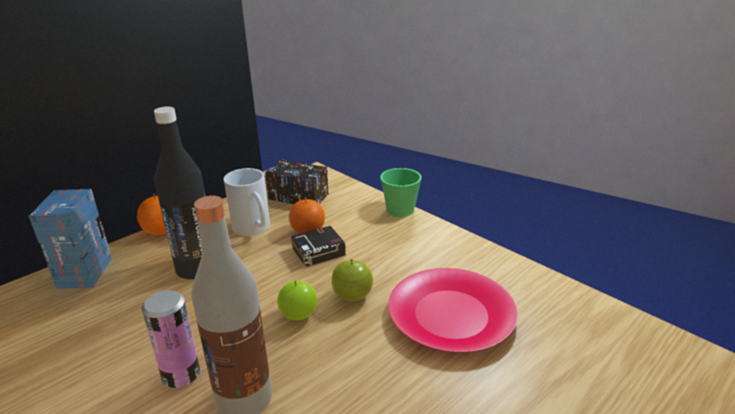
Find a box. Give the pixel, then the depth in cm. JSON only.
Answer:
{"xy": [297, 181], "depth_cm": 116.2}

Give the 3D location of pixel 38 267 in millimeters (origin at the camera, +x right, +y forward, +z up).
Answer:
(-773, 1269, -142)

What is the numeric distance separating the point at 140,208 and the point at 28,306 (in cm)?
25.8

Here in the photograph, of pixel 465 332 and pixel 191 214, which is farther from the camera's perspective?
pixel 191 214

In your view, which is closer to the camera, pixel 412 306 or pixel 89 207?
pixel 412 306

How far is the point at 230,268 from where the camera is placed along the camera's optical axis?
1.998 ft

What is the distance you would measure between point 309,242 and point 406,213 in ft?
0.778

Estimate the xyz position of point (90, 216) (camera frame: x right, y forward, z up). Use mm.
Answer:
(-484, 945, -16)

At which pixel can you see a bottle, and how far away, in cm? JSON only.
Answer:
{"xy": [229, 319], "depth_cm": 61.8}

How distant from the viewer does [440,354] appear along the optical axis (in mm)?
795

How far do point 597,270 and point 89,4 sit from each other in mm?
2287

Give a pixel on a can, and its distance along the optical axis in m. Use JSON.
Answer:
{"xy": [171, 338], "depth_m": 0.701}

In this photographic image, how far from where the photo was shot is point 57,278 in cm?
93.3

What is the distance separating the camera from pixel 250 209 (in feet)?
3.479

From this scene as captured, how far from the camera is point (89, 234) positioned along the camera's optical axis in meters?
0.937

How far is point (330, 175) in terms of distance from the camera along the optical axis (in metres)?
1.321

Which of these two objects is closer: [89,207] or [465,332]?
[465,332]

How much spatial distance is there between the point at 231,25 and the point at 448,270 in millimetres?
890

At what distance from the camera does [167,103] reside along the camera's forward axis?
1.354 m

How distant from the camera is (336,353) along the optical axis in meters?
0.800
